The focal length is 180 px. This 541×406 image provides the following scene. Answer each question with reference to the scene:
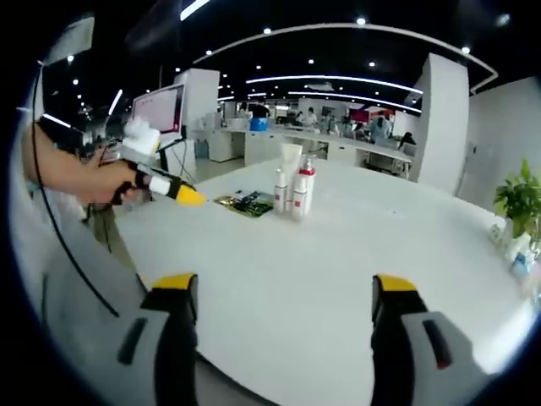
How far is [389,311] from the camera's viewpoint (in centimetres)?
6.3
